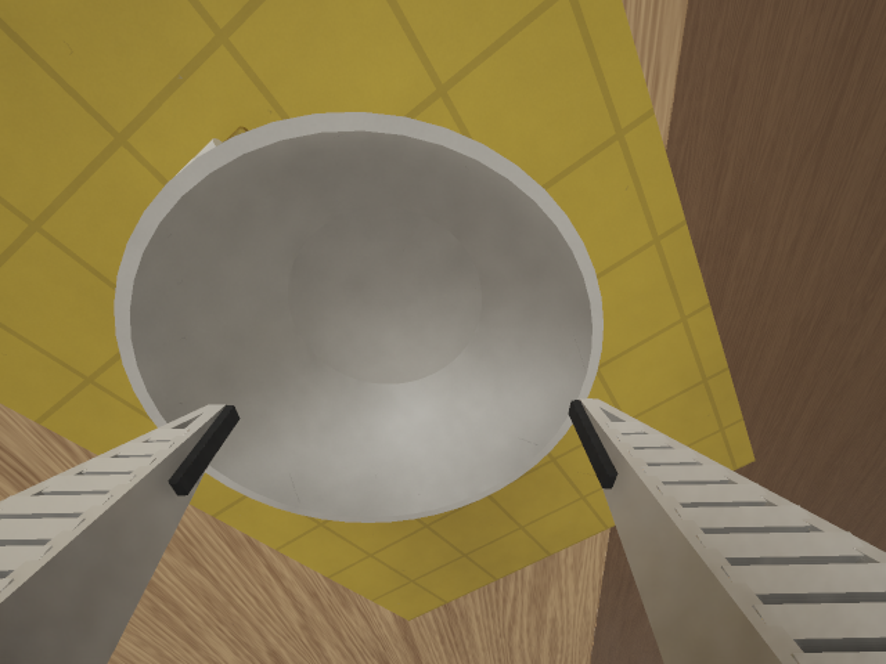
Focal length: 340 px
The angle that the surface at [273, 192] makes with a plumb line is 26 deg.
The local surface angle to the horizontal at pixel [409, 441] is 65 deg.
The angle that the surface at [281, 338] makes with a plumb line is 42 deg.
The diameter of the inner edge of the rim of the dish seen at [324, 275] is 0.141 m.
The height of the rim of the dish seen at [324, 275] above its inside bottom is 0.059 m.
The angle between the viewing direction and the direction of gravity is 29 deg.
